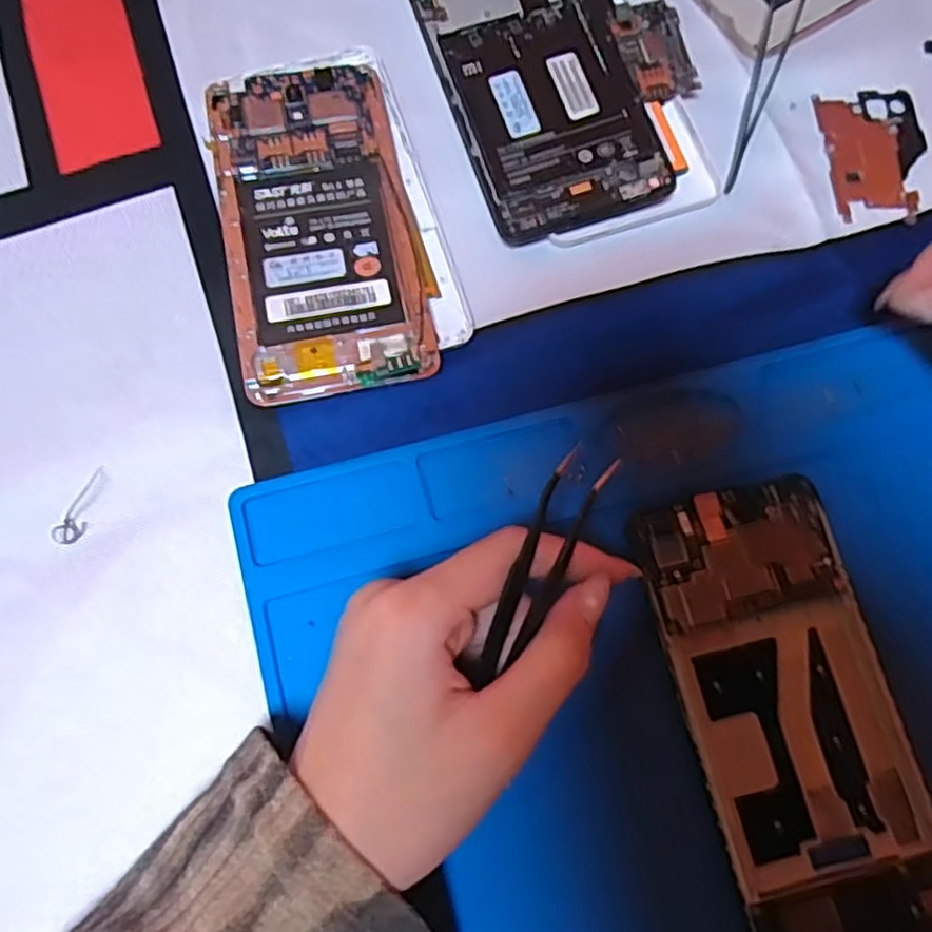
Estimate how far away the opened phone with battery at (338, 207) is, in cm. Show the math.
Edge pixels: (302, 64), (363, 388)
Actual size ~ 13.0 cm
Apparent size = sqrt((363 - 302)**2 + (388 - 64)**2) = 330 px
Focal length ~ 740 px
Depth = focal length * actual size / apparent size = 740 * 13.0 / 330 = 29.2 cm
